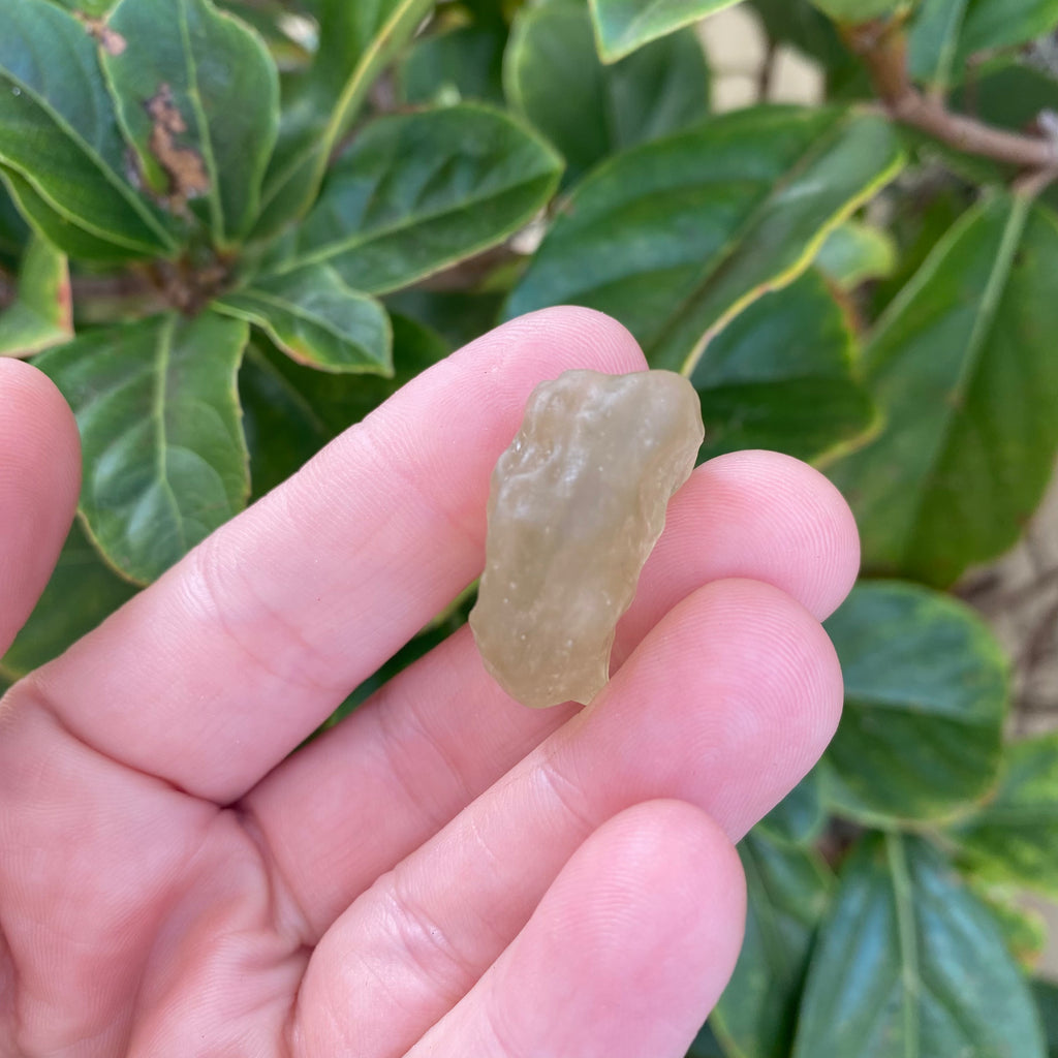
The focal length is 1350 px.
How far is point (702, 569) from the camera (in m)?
0.15
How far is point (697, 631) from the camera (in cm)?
14.7
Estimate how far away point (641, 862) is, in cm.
13.5
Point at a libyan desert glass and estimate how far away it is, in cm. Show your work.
Pixel: (578, 526)
Endpoints: (515, 697), (634, 373)
Apparent span = √((634 − 515)² + (697 − 373)²) = 345 px
Physical span ≈ 3.7 cm
Depth = focal length × physical span / apparent span = 1350 × 3.7 / 345 = 14.5 cm
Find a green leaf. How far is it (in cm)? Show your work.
Pixel: (707, 221)
Endpoints: (507, 313), (891, 129)
Apparent span = √((891 − 507)² + (313 − 129)²) = 426 px
Physical span ≈ 5.6 cm
Depth = focal length × physical span / apparent span = 1350 × 5.6 / 426 = 17.7 cm
